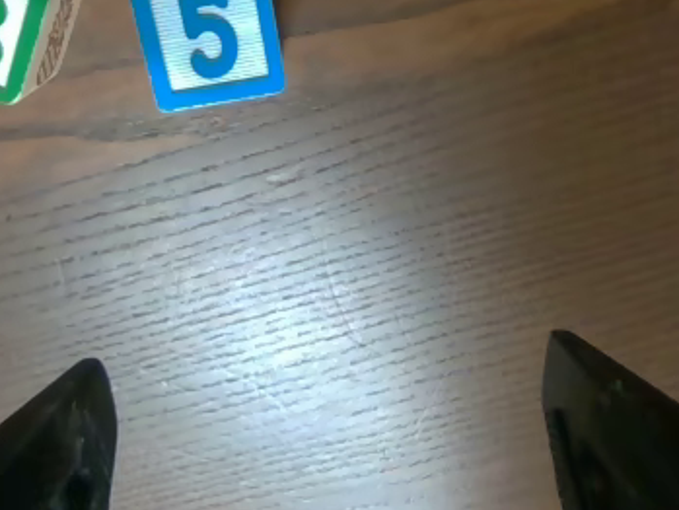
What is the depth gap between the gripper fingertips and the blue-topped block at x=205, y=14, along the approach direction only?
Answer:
6.7 cm in the pointing direction.
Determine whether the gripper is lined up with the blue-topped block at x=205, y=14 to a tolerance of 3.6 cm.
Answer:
no
